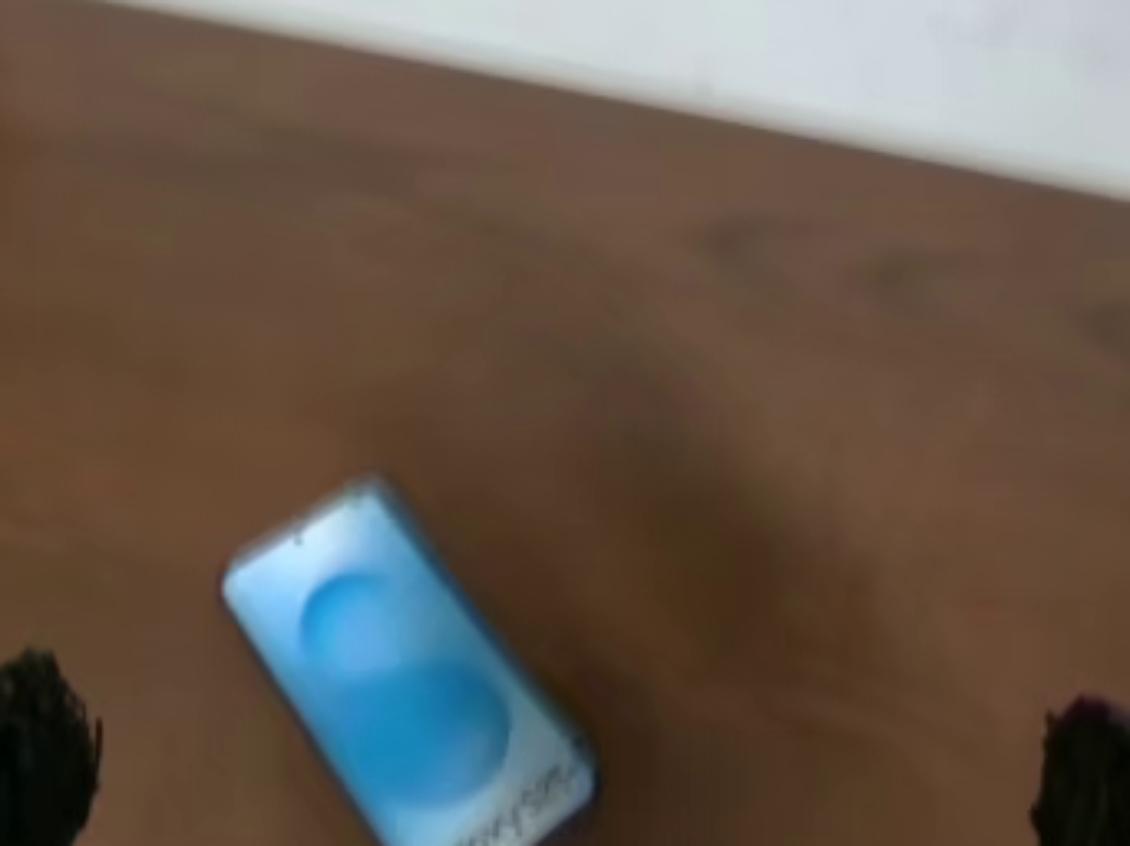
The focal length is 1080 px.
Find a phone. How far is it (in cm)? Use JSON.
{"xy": [457, 755], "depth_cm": 37.9}
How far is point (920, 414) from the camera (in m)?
0.485
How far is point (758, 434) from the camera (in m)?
0.476
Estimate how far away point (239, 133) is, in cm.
58.3
